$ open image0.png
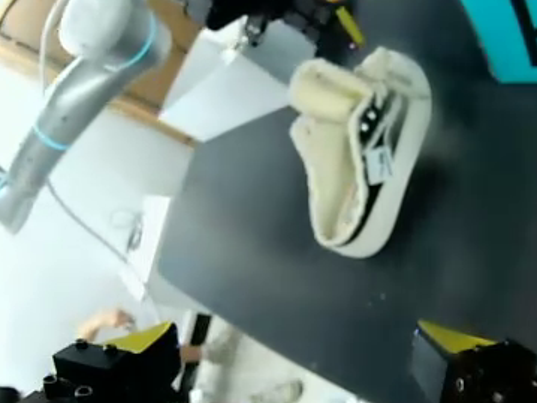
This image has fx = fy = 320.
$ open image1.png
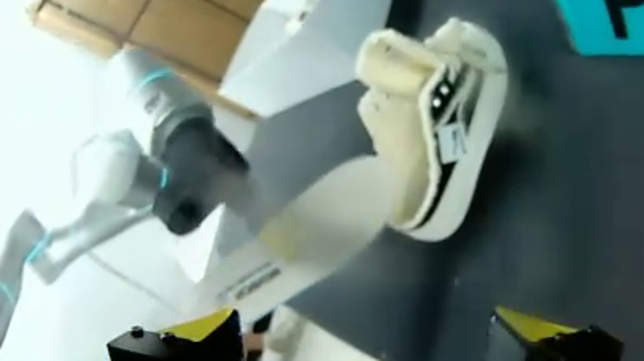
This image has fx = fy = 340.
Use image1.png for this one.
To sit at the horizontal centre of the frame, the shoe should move left.
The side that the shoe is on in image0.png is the right.
